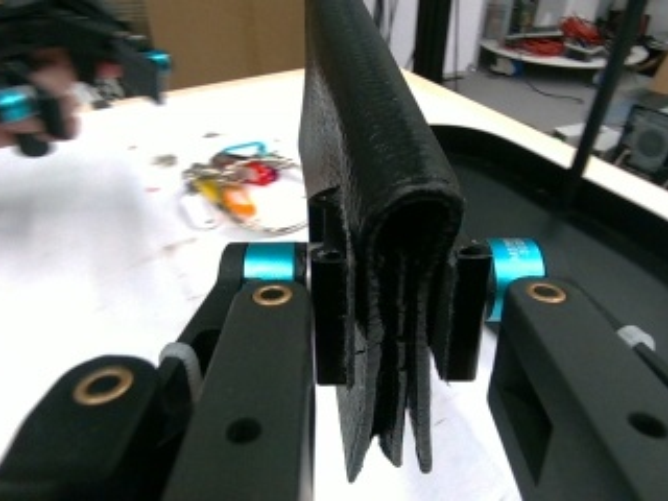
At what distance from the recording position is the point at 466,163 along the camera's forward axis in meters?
0.43

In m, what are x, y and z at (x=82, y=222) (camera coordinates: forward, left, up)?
(0.361, 0.198, 0.022)

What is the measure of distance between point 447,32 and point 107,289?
1.35 metres

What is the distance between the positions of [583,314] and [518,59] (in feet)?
9.45

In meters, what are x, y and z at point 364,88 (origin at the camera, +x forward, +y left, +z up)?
(0.114, -0.008, 0.041)

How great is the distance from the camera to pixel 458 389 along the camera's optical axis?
23.5 cm

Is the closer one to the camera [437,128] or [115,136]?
[437,128]

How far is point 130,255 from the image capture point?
0.33 metres

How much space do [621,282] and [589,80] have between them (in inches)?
112.72

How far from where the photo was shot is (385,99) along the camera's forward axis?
0.11 meters

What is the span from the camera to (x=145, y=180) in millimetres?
412

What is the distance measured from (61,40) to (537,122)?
2230 millimetres

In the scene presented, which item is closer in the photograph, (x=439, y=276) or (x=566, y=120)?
(x=439, y=276)

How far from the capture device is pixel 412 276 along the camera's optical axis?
0.09 metres

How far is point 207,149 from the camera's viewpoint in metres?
0.46

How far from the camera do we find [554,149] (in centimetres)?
47.9

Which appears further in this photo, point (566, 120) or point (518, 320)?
point (566, 120)

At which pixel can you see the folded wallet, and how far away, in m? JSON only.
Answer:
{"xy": [378, 178], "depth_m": 0.085}
